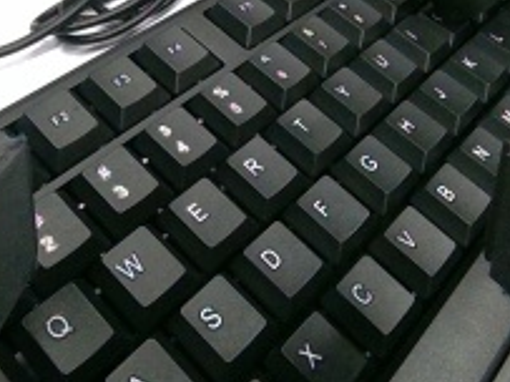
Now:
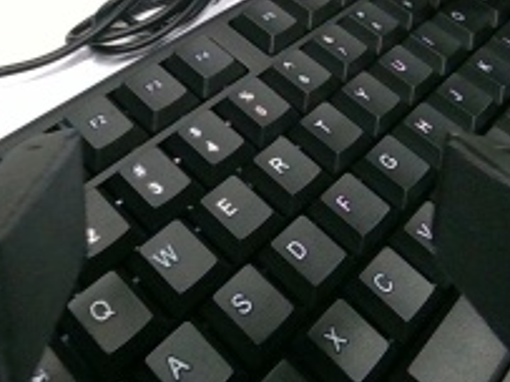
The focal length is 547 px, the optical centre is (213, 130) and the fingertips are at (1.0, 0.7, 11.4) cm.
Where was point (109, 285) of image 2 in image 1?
[67, 298]
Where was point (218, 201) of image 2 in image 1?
[187, 206]
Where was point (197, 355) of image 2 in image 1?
[161, 375]
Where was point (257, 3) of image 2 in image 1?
out of view
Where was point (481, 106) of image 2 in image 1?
[465, 105]
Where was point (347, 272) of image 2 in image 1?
[324, 283]
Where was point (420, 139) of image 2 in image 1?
[402, 139]
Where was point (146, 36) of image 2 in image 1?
[116, 26]
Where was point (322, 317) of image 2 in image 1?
[297, 332]
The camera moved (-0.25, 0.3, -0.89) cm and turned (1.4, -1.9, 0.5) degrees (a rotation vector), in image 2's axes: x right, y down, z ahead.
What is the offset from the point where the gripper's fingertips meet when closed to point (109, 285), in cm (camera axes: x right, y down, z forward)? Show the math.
In image 1: (67, 298)
Lens distortion: small
Corrected for the turn = (67, 298) rotated by (-1.4, 1.9, -0.5) degrees = (87, 312)
Shift in y = 312 - 285 = 27 px
Pixels from centre = 312 - 130 = 182 px
Depth = (focal length · move down - pixels from centre · move ahead) / shift = (547 · 0.3 - 182 · (-0.89)) / 27 = (164.1 - (-161.98)) / 27 = 326.08 / 27 = 12.1 cm
Right of the camera = (x - centre x) · depth / focal length = (109 - 213) · 12.1 / 547 = -2.3 cm
Down from the camera = (y - centre y) · depth / focal length = (285 - 130) · 12.1 / 547 = 3.4 cm
From the fingertips = (right, down, depth) - fingertips = (-2.3, 3.4, 12.1) - (1.0, 0.7, 11.4) = (-3.3, 2.7, 0.7) cm
Would the fingertips close on that exact spot? no
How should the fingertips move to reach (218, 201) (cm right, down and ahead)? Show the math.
In image 1: (187, 206)
Lens distortion: small
Corrected for the turn = (187, 206) rotated by (-1.4, 1.9, -0.5) degrees = (206, 220)
Shift in y = 220 - 201 = 19 px
Pixels from centre = 220 - 130 = 90 px
Depth = (focal length · move down - pixels from centre · move ahead) / shift = (547 · 0.3 - 90 · (-0.89)) / 19 = (164.1 - (-80.1)) / 19 = 244.2 / 19 = 12.9 cm
Right of the camera = (x - centre x) · depth / focal length = (218 - 213) · 12.9 / 547 = 0.1 cm
Down from the camera = (y - centre y) · depth / focal length = (201 - 130) · 12.9 / 547 = 1.7 cm
From the fingertips = (right, down, depth) - fingertips = (0.1, 1.7, 12.9) - (1.0, 0.7, 11.4) = (-0.9, 1.0, 1.5) cm
Would the fingertips close on that exact spot? maybe
